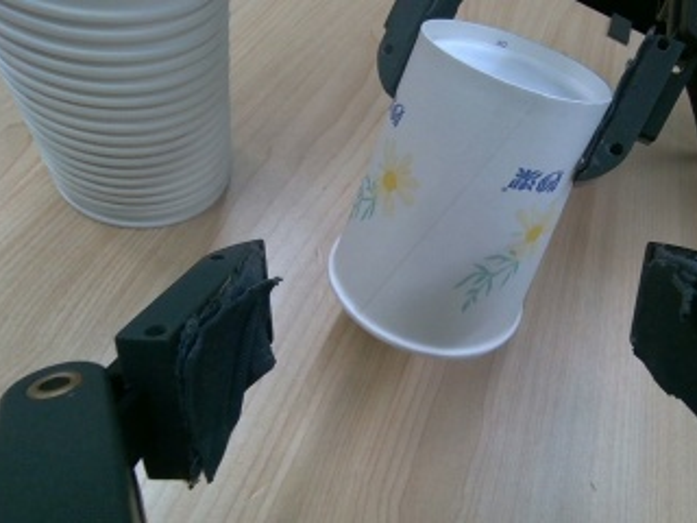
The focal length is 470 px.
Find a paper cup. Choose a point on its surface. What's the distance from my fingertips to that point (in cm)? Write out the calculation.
Where the fingertips would meet: at (447, 288), depth ≈ 11.2 cm
Paper cup: at (499, 105), depth ≈ 10.5 cm
Forward = object depth - fingertip depth = 10.5 - 11.2 = -0.7 cm
Right of the fingertips ≈ 1.1 cm
Down from the fingertips ≈ -4.1 cm
Distance = sqrt(forward^2 + right^2 + down^2) = sqrt((-0.7)^2 + 1.1^2 + (-4.1)^2) = 4.3 cm
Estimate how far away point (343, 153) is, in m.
0.249
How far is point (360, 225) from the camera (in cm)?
13.7
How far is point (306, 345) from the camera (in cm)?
18.7
